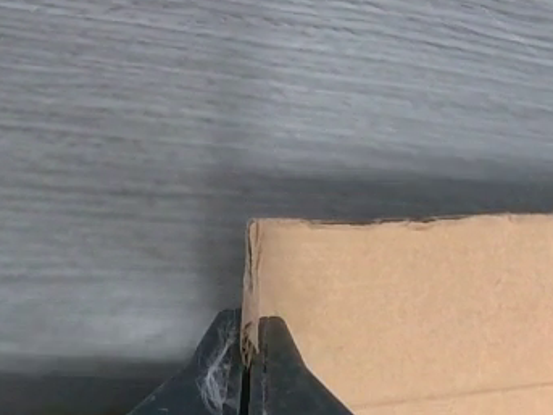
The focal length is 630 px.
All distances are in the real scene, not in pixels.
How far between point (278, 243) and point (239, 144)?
3.2cm

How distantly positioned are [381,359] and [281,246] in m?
0.05

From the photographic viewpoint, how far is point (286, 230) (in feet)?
0.58

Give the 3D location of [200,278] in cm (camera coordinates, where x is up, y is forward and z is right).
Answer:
(-2.2, 19.1, -2.3)

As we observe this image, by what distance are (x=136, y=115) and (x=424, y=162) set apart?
0.09 meters

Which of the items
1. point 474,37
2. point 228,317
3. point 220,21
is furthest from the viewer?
point 474,37

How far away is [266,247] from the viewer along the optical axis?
0.576 feet

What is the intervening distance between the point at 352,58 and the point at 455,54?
34 mm

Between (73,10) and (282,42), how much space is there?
5.8cm

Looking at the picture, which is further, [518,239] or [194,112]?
[518,239]

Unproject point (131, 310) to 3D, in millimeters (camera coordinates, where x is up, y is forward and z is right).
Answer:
(-31, 188, -44)

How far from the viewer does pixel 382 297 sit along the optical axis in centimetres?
19.2

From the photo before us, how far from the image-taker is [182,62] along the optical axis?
0.583 ft

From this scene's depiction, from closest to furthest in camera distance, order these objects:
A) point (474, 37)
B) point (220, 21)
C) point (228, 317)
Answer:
point (228, 317) → point (220, 21) → point (474, 37)

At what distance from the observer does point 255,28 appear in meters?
0.18

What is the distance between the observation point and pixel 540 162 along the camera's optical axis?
8.45 inches

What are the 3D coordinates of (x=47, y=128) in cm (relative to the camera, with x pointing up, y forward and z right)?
(2.2, 17.1, -6.3)

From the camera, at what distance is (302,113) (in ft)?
0.62

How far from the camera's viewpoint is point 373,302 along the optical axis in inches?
7.53

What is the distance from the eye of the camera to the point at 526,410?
0.740 feet

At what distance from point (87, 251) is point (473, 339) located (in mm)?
127

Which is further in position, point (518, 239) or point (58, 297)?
point (518, 239)

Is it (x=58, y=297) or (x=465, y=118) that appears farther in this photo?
(x=465, y=118)
